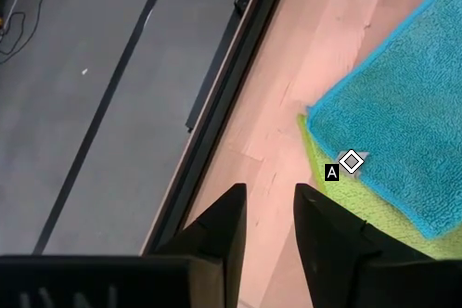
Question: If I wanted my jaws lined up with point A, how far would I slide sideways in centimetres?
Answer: right: 7.5 cm

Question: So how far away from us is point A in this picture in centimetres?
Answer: 24.1 cm

